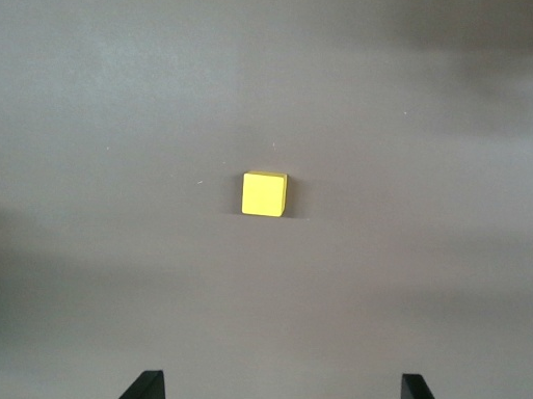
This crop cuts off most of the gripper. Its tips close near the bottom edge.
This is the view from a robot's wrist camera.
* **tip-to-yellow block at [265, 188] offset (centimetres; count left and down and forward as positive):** (+4, -8, +34)
